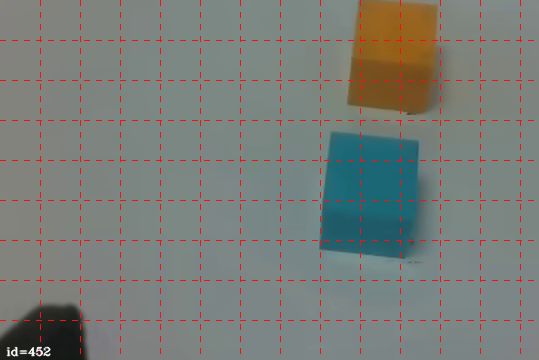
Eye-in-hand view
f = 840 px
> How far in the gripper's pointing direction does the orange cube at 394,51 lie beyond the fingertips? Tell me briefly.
About 0.295 m, forward only.
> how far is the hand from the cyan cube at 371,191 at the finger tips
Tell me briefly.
That's about 0.247 m.
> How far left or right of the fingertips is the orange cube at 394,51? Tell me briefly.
Just about 0.049 m to the right.
